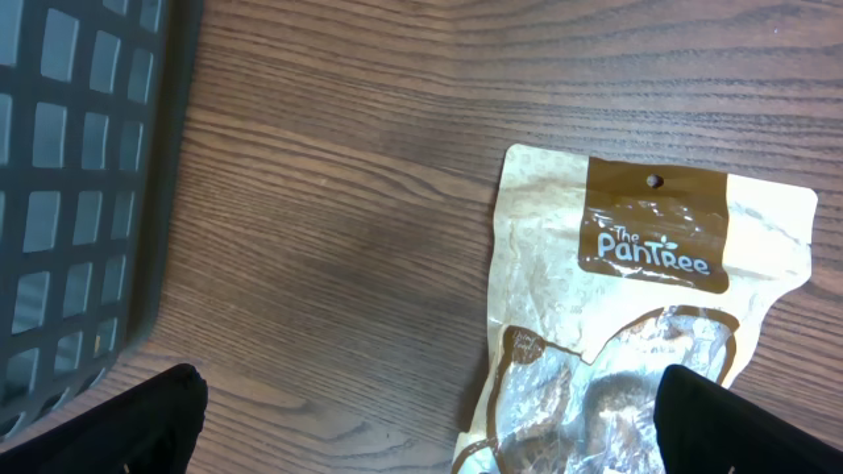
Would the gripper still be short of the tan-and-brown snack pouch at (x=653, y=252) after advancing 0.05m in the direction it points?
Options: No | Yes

Yes

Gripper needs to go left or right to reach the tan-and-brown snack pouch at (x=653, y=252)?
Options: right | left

right

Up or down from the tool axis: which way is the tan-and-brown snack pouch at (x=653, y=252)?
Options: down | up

down

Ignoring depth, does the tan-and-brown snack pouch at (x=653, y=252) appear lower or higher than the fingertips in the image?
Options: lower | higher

higher

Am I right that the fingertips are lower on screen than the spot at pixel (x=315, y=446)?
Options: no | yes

no

